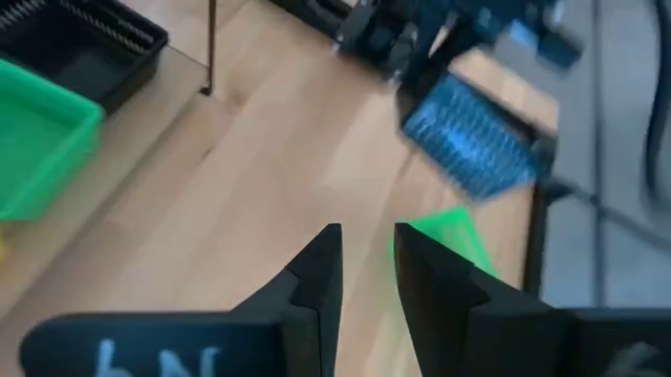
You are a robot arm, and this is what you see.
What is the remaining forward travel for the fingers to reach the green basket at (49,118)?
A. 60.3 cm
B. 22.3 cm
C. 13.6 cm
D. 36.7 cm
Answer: B
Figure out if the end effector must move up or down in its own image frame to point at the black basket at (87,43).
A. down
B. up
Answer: B
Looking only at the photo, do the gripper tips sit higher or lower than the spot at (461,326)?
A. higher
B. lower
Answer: A
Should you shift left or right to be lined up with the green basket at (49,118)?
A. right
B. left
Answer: B
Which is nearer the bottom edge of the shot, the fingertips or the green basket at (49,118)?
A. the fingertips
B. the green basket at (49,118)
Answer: A
